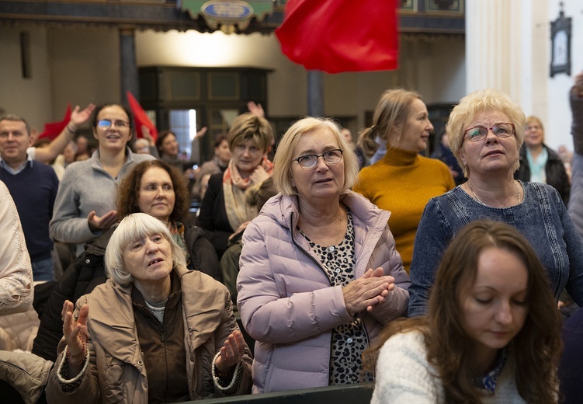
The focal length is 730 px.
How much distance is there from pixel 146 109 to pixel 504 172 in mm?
15081

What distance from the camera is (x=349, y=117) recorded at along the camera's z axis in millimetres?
19172

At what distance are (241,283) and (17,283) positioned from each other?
957 mm

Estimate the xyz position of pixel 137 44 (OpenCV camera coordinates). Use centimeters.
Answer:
(-358, -364, 1698)

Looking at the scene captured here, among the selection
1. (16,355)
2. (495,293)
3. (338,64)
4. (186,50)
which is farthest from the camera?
(186,50)

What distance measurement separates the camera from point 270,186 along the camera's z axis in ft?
12.8

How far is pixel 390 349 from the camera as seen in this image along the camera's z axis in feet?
6.02

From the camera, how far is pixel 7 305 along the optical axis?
2898 millimetres

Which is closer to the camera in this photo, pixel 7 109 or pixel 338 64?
pixel 338 64

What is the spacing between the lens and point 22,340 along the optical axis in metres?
3.42

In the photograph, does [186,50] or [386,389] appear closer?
[386,389]

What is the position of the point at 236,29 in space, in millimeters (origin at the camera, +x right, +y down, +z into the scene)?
(-1068, -3345, 14211)

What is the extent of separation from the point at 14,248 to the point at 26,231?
6.35 feet

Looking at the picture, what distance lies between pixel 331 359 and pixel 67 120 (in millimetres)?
6001

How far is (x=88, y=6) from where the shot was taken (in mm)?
13117

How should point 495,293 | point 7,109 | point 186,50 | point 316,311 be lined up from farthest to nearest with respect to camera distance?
1. point 186,50
2. point 7,109
3. point 316,311
4. point 495,293

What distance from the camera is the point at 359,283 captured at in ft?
8.21

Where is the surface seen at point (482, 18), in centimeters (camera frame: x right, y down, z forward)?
(335, -322, 1288)

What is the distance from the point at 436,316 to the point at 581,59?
35.2ft

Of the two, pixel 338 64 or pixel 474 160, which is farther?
pixel 338 64

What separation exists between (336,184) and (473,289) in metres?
1.07

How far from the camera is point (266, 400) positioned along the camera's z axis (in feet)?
7.70

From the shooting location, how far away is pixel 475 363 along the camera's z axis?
6.07 ft
